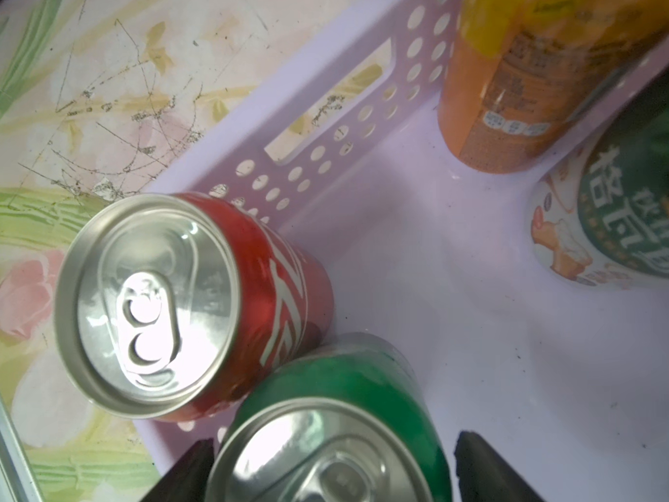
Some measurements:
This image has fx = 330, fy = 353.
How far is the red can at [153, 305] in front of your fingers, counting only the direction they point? approx. 1.1 centimeters
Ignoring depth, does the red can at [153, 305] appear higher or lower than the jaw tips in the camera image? higher
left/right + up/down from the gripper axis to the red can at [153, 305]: left 4.9 centimeters, up 4.0 centimeters
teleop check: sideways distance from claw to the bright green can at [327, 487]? left 0.2 centimeters
